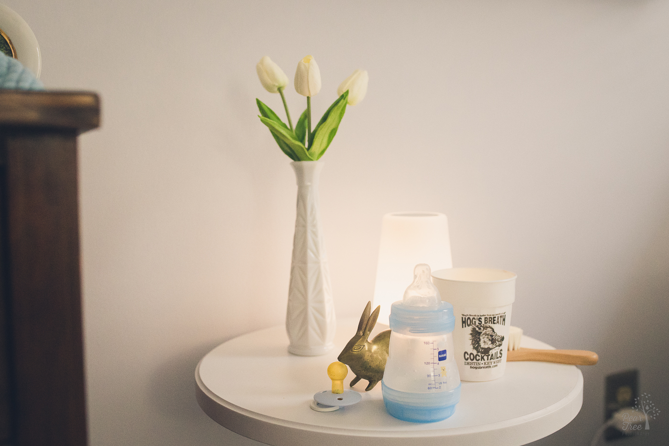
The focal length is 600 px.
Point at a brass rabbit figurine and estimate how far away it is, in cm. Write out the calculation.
Position in the image: (366, 350)
Opposite edges: (364, 390), (371, 302)
Size in pixels = √((371 - 364)² + (390 - 302)²) = 88 px
Real size ≈ 8.5 cm
Depth = focal length × real size / size in pixels = 600 × 8.5 / 88 = 58.0 cm
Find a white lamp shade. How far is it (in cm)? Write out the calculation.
Position in the image: (408, 254)
Opposite edges: (374, 307), (433, 212)
Size in pixels = √((433 - 374)² + (307 - 212)²) = 112 px
Real size ≈ 13.4 cm
Depth = focal length × real size / size in pixels = 600 × 13.4 / 112 = 71.8 cm
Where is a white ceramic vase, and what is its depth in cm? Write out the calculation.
Position in the image: (309, 272)
Opposite edges: (307, 162), (311, 355)
Size in pixels = √((311 - 307)² + (355 - 162)²) = 193 px
Real size ≈ 22.3 cm
Depth = focal length × real size / size in pixels = 600 × 22.3 / 193 = 69.3 cm
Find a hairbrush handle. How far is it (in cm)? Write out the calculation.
Position in the image: (554, 356)
Opposite edges: (506, 353), (598, 358)
Size in pixels = √((598 - 506)² + (358 - 353)²) = 92 px
Real size ≈ 10.2 cm
Depth = focal length × real size / size in pixels = 600 × 10.2 / 92 = 66.5 cm
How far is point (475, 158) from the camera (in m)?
0.937
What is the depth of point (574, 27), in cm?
97.1
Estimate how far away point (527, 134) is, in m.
0.964
